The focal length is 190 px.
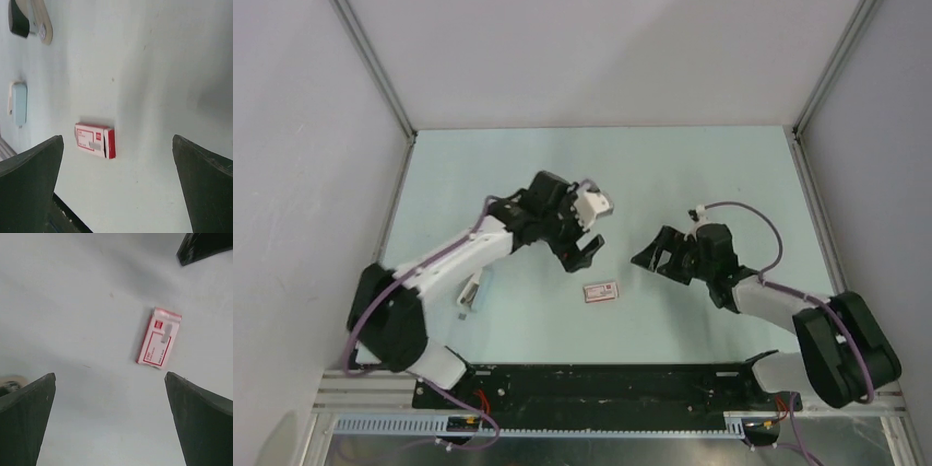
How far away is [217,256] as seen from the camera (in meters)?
0.259

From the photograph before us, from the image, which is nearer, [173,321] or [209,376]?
[173,321]

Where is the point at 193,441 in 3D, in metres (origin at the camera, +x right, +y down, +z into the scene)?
(0.041, 0.049, 0.101)

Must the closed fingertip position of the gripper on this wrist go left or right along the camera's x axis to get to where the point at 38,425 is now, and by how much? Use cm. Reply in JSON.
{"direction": "left", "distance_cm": 4.3}

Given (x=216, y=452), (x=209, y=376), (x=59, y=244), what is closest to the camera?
(x=216, y=452)

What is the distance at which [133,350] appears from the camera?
0.268 meters

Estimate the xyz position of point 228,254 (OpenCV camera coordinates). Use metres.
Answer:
(0.152, -0.129, 0.259)

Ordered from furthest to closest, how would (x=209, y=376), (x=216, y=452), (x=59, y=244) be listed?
1. (x=209, y=376)
2. (x=59, y=244)
3. (x=216, y=452)

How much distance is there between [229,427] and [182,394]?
44 millimetres

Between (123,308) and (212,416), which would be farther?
(123,308)

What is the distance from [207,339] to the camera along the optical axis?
10.70 inches

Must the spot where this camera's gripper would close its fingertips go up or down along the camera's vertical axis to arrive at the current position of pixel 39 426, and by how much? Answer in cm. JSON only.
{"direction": "down", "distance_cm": 2.9}

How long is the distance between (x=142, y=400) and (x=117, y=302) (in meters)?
0.144

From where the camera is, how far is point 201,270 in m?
0.260

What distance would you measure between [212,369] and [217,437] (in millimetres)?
224

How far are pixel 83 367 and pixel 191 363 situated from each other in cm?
15.5

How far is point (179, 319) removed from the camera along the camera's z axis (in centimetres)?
26.0

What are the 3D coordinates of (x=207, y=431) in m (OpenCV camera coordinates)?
(0.041, 0.037, 0.086)

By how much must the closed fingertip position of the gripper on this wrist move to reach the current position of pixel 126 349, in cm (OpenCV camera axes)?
(1.9, -1.9, 11.8)

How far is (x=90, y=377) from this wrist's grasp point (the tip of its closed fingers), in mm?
126

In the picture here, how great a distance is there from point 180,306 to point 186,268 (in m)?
0.051

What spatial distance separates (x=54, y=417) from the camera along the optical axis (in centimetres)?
27.5

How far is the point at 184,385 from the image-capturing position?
4.46 inches

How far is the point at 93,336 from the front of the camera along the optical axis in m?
0.263

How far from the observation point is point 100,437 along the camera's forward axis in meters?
0.282

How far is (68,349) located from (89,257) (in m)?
0.128
